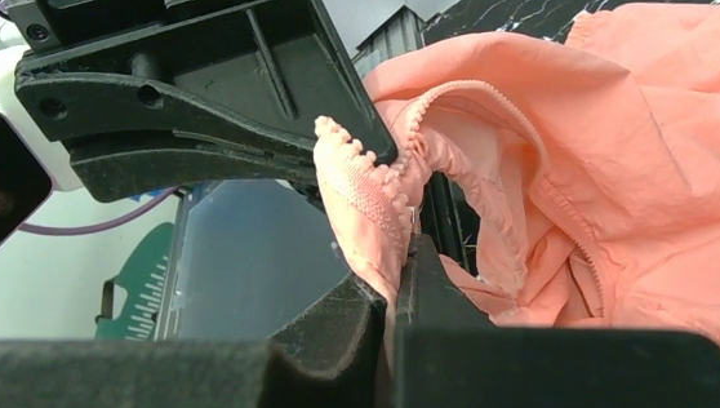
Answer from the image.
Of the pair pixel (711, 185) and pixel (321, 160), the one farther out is pixel (711, 185).
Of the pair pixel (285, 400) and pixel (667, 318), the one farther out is pixel (667, 318).
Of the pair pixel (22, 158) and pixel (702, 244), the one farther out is pixel (702, 244).
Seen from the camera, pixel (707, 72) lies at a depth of 35.0 centimetres.
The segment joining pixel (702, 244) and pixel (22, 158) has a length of 33.5 centimetres.
